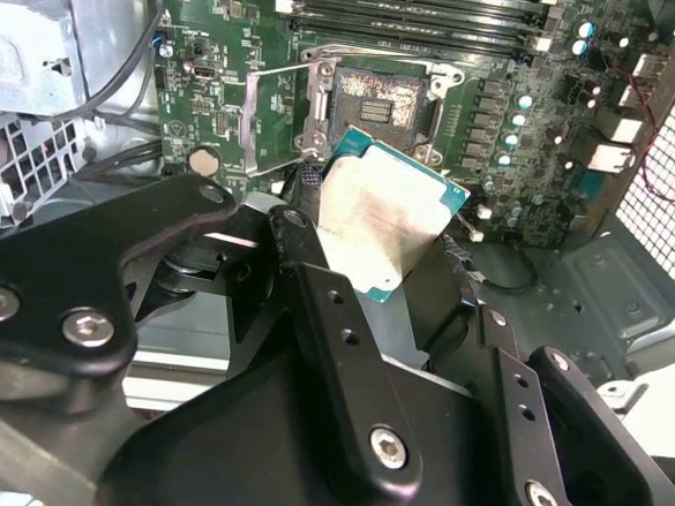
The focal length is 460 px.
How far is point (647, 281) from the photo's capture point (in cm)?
25.6

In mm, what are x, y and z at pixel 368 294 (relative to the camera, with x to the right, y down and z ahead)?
(10, 14, 150)

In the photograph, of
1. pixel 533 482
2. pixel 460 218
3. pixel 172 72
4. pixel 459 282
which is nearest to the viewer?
pixel 533 482

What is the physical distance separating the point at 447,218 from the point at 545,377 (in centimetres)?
5.7

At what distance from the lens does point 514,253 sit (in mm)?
348

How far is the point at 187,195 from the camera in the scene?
0.10 metres

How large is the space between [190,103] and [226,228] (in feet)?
0.74

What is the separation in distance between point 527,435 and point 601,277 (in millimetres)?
237

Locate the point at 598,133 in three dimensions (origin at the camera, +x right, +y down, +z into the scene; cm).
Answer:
(16.7, -7.7, 28.9)

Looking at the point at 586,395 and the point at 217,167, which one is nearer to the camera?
the point at 586,395

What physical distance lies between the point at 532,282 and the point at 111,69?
12.59 inches

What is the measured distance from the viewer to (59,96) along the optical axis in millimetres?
217

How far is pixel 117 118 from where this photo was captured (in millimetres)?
317

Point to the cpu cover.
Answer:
(250, 127)

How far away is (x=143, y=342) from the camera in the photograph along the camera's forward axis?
22.8 cm

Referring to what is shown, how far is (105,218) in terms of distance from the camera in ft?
0.27

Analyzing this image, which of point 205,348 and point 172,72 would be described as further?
point 172,72

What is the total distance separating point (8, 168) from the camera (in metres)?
0.26
